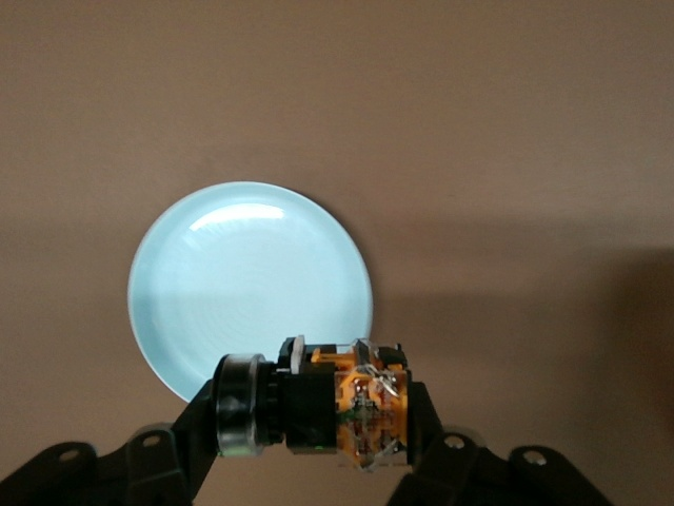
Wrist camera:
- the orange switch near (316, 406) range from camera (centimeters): 13.0
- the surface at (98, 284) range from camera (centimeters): 32.9
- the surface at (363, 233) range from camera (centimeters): 31.9
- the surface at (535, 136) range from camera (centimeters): 30.7
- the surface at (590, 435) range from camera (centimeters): 33.1
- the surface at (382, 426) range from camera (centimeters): 12.9
